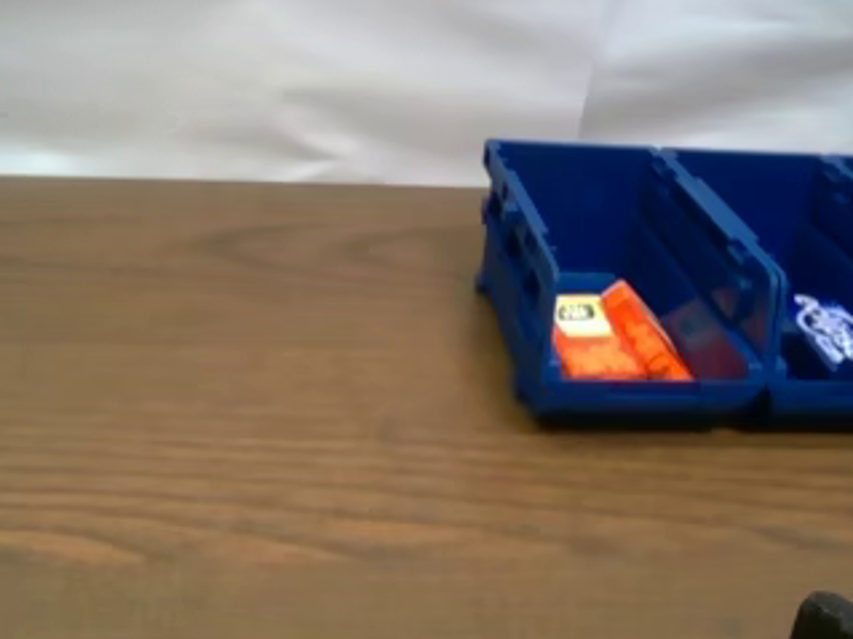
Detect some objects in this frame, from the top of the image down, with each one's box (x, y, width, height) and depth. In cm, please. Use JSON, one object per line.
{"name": "blue plastic bin", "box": [479, 142, 299, 275], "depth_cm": 50.7}
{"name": "orange snack packet", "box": [602, 281, 93, 101], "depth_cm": 41.9}
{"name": "orange snack packet", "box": [554, 294, 93, 86], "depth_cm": 40.8}

